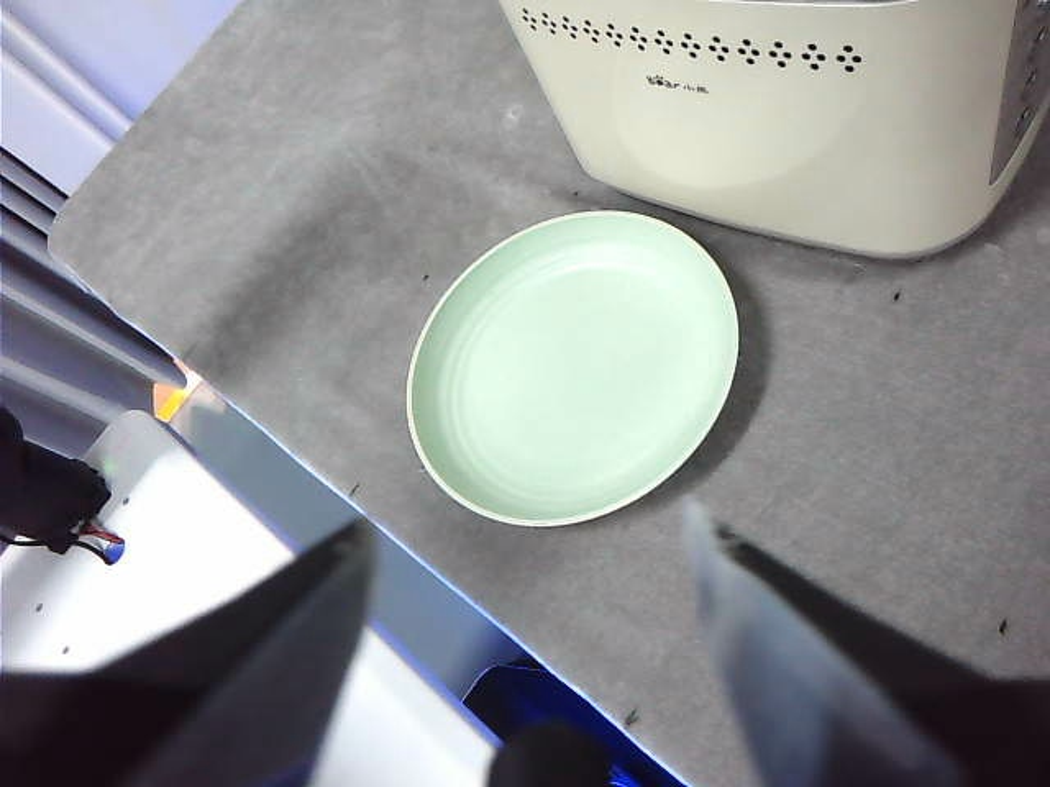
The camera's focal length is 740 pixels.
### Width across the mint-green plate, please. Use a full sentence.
In reality, the mint-green plate is 19.6 centimetres wide.

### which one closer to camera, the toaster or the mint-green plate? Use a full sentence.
For the toaster versus the mint-green plate, closer to the camera is the toaster.

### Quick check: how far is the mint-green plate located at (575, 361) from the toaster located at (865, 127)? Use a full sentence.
Measured point to point, the mint-green plate located at (575, 361) and the toaster located at (865, 127) are 19.5 centimetres apart.

